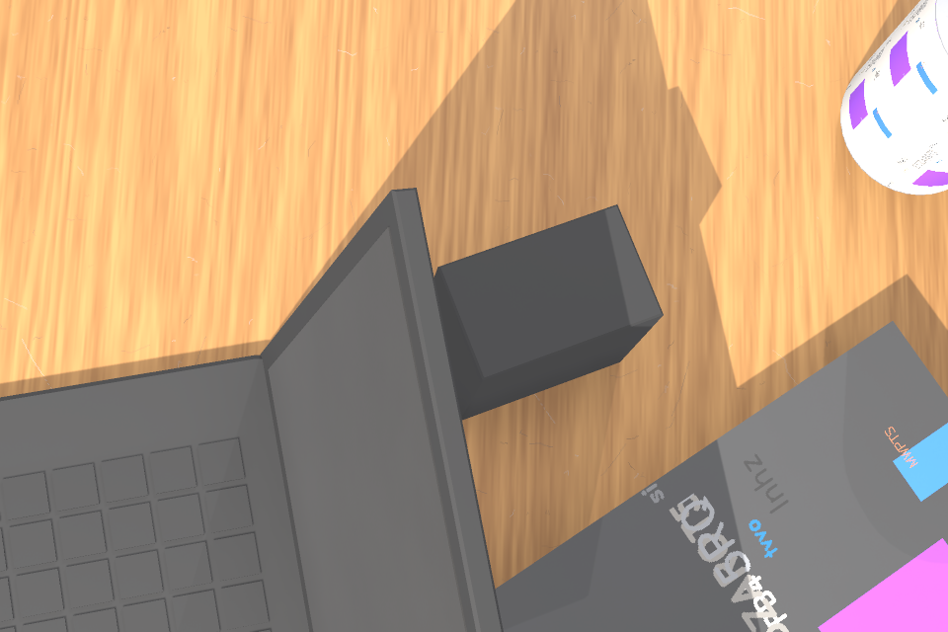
straight-line distance the spot at pixel <508, 229> to the box at pixel <543, 309> (centimeters)	10.2
viewer distance to the spot at pixel <470, 409> (centimeters)	69.2
the spot at pixel <164, 153> camera depth (centimeters)	72.7
the box at pixel <543, 309> camera range (centimeters)	64.1
camera-to-spot at pixel <508, 229> distance (centimeters)	73.6
depth reading for the spot at pixel <591, 360> (centimeters)	69.0
